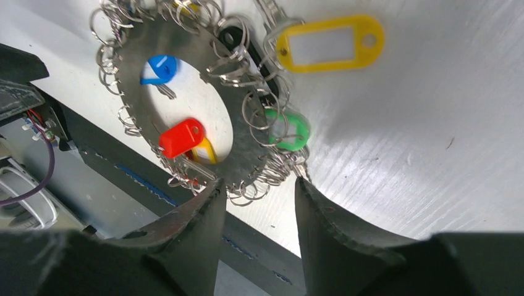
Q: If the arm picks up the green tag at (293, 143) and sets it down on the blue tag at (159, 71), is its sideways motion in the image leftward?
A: yes
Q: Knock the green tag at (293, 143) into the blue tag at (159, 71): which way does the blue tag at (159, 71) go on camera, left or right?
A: left
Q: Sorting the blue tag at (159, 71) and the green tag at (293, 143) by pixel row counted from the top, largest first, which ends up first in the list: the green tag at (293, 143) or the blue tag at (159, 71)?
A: the green tag
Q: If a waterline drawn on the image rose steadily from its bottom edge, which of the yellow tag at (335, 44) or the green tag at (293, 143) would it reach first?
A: the green tag
